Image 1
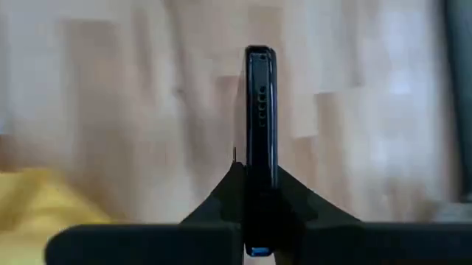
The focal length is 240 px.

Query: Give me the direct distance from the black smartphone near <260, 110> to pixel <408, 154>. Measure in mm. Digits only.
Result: 360
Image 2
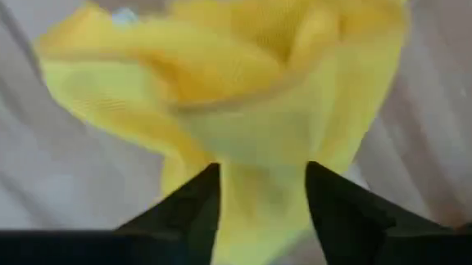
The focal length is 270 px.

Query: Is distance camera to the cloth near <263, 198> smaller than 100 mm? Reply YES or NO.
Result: NO
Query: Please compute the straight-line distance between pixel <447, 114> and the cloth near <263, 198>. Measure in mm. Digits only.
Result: 127
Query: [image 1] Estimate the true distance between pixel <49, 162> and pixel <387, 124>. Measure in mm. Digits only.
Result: 394
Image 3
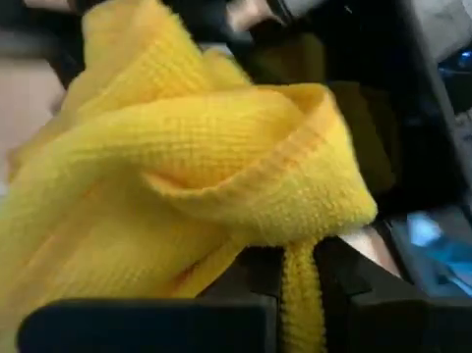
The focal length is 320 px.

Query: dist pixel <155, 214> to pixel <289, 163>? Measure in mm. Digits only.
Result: 40
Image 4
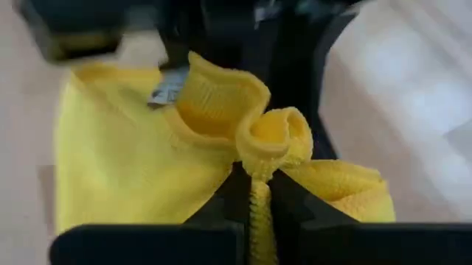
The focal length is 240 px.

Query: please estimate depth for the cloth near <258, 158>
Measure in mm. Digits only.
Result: 90
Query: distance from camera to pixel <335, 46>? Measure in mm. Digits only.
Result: 208
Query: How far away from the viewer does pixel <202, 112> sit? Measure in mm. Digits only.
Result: 114
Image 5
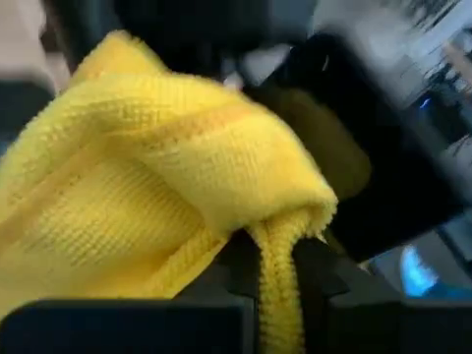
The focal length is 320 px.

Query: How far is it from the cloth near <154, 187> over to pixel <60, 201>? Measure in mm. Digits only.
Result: 26
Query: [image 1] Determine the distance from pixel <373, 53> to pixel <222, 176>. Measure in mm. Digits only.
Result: 272
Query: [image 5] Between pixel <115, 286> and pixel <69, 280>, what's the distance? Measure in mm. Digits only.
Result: 13
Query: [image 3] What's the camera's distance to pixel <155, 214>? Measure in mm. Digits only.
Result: 90
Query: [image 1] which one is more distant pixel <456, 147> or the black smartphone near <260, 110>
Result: pixel <456, 147>
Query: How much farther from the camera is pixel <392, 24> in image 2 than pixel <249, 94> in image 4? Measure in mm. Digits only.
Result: 42
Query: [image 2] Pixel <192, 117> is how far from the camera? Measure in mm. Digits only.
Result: 152
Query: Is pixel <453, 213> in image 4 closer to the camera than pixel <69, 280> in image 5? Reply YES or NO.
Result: NO
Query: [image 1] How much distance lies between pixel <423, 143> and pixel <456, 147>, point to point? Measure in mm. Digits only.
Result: 82
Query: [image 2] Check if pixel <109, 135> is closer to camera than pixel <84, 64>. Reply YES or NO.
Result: NO
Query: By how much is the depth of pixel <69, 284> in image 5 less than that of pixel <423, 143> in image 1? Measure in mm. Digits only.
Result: 266
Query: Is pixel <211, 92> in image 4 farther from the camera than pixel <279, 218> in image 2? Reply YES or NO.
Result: NO
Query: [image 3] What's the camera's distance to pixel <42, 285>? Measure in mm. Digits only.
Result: 96
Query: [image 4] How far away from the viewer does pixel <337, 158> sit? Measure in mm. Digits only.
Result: 160
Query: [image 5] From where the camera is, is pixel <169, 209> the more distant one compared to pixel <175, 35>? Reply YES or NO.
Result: NO
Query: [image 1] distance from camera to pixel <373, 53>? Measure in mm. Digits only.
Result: 335
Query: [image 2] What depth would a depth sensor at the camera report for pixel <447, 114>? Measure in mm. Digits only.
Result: 162
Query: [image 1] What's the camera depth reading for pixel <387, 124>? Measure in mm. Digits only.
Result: 334
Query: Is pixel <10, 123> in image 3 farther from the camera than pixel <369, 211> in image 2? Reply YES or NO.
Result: YES
